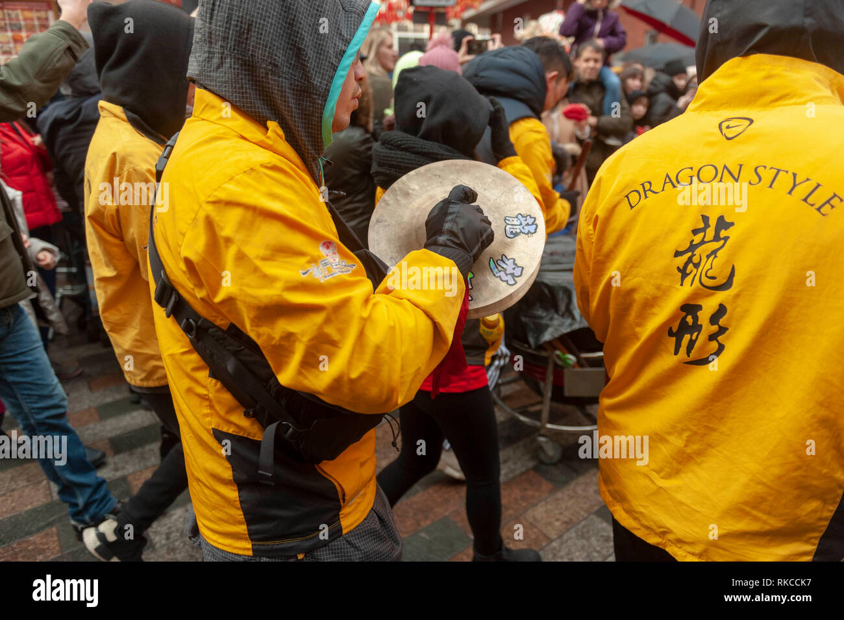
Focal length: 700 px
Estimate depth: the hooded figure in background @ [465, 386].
about 1.87 m
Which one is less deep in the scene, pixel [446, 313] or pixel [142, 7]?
pixel [446, 313]
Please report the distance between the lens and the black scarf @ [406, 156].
about 1.84 m
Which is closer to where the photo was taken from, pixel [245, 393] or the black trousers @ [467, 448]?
pixel [245, 393]
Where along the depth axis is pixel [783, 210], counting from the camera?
about 1.18 m
